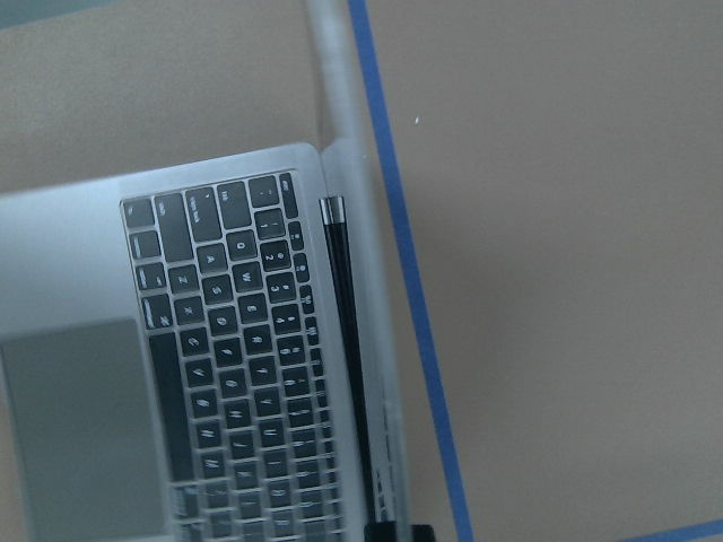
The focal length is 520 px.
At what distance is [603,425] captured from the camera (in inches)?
13.33

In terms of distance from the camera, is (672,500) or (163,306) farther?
(672,500)

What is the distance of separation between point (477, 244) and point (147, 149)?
212 millimetres

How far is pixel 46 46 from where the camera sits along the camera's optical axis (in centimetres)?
31.9

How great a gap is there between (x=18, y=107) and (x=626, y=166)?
14.84 inches

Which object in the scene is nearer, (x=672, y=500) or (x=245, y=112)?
(x=245, y=112)

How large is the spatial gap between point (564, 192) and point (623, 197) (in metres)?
0.036

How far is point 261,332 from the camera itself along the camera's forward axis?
31.2cm

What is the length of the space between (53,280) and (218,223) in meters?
0.103

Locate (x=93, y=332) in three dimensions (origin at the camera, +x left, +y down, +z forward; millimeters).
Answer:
(159, 35, 310)

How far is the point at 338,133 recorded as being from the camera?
0.323 m

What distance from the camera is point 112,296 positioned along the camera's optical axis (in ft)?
1.013

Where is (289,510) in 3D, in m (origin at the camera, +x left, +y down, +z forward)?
(0.044, 0.146, 0.321)

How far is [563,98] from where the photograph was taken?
31.9 cm

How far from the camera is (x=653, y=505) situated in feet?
1.125

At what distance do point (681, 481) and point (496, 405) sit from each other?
0.435 feet

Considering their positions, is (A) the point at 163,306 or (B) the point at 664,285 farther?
(B) the point at 664,285

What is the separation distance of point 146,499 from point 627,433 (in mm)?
306

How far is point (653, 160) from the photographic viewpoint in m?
0.322

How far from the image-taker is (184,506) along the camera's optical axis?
0.320 metres

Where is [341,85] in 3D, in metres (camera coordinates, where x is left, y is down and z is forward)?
(0.012, -0.115, 0.320)
